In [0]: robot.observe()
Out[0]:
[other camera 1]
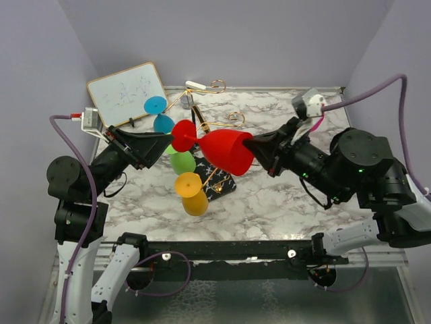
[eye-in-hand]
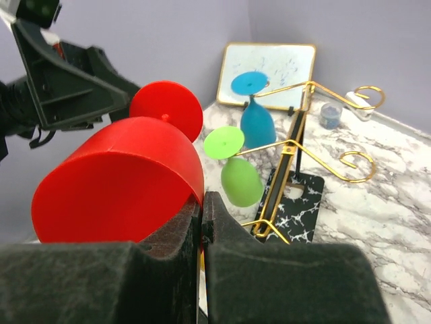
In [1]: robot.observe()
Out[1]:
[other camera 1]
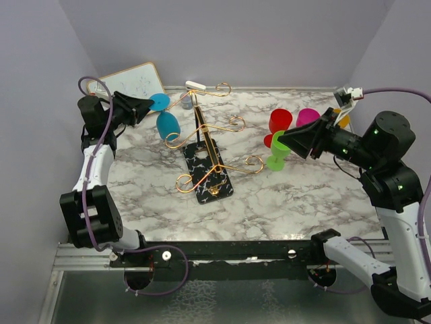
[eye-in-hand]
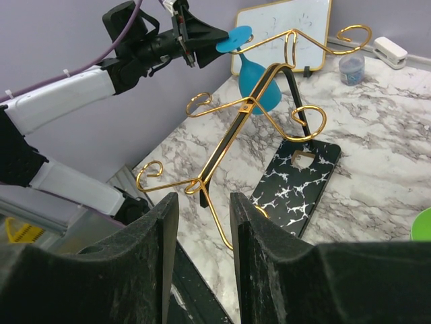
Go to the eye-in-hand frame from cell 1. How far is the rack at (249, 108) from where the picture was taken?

15.3 inches

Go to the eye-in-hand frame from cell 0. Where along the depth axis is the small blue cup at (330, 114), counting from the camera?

30.3 inches

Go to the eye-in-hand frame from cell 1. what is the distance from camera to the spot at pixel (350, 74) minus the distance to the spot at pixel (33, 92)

8.8 inches

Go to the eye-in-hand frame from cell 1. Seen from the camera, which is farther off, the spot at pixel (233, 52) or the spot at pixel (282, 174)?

The spot at pixel (282, 174)

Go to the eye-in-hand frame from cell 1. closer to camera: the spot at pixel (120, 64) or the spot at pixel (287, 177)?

The spot at pixel (120, 64)

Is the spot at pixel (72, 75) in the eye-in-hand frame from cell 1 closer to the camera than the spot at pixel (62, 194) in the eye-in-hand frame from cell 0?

No

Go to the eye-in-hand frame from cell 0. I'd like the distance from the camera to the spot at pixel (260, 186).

22.3 inches

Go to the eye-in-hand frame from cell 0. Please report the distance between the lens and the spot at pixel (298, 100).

32.6 inches

